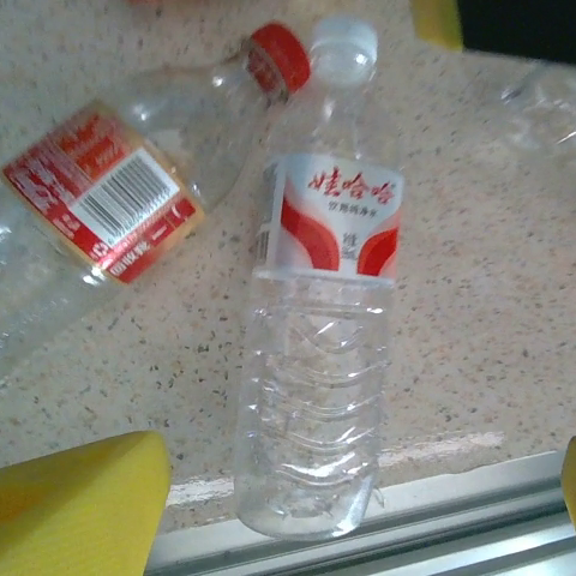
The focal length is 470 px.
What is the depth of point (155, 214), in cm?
17.6
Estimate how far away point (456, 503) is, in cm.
26.8
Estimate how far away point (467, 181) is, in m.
0.28
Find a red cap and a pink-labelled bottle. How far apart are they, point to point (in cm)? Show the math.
Red cap: pixel (274, 39), depth ≈ 20.1 cm
Pink-labelled bottle: pixel (78, 215), depth ≈ 16.2 cm
Gap across the image ≈ 10.3 cm
Depth gap = 20.1 - 16.2 = 3.9 cm
Distance = √(gap across the image² + depth gap²) = √(10.3² + 3.9²) = 11.0 cm
